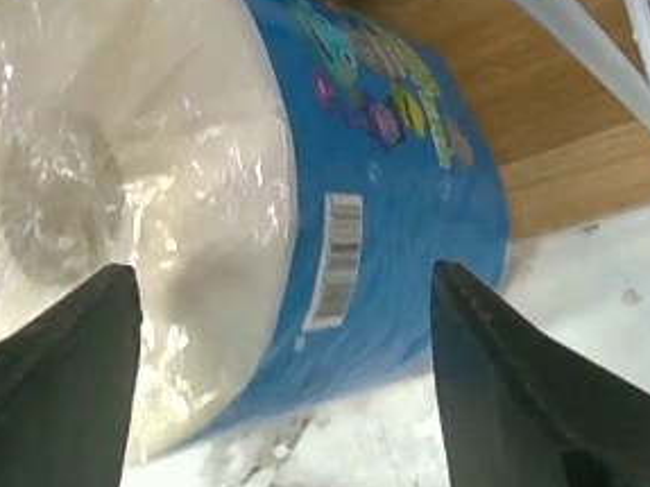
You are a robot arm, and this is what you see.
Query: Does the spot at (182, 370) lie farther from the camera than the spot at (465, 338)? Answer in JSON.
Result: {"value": true}
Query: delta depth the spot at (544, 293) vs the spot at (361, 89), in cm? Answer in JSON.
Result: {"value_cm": 6.9}
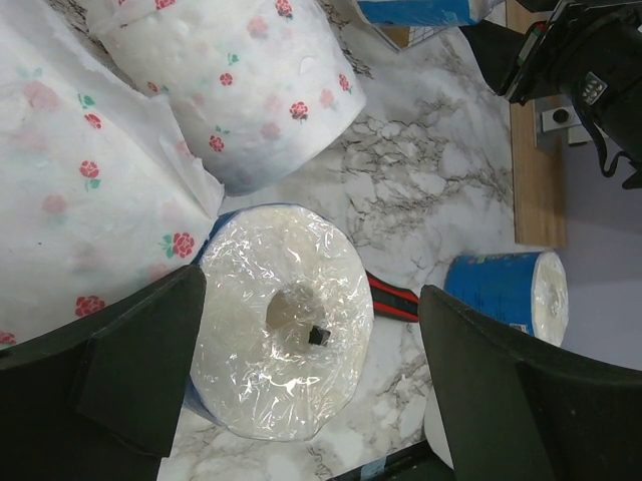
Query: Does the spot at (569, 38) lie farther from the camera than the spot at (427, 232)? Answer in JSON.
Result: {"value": false}
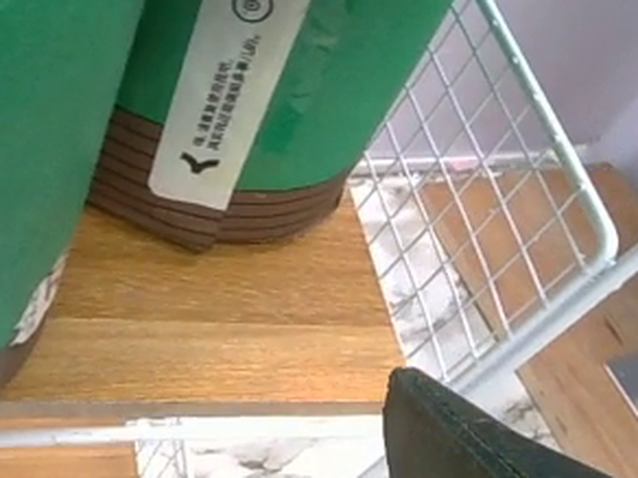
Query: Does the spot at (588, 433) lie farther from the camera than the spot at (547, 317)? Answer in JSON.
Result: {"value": true}
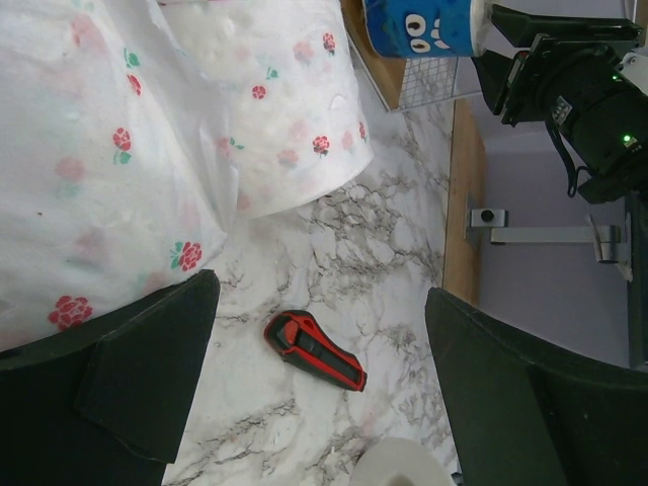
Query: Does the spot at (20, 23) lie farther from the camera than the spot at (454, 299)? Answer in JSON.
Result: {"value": false}
